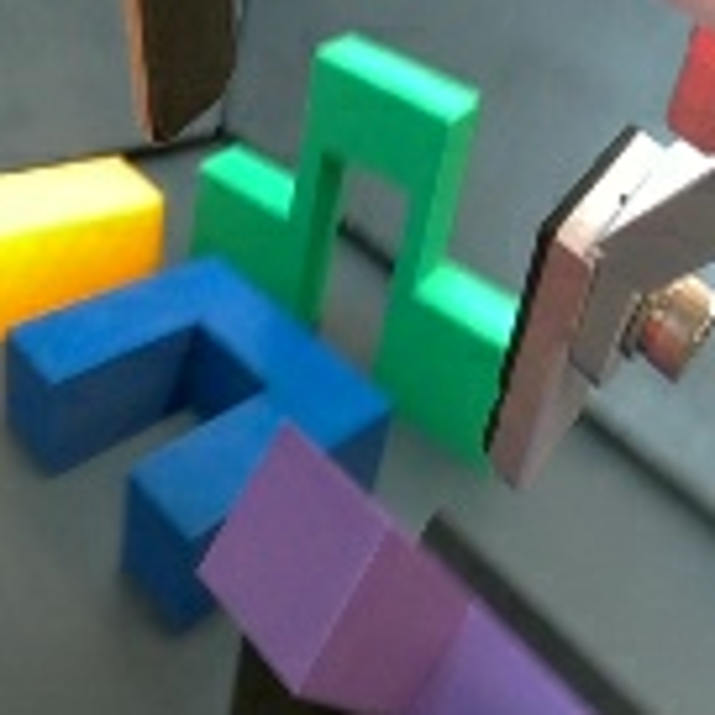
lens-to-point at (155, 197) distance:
14 inches
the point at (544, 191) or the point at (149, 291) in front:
the point at (149, 291)
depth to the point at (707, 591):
13 inches
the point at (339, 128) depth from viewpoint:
13 inches
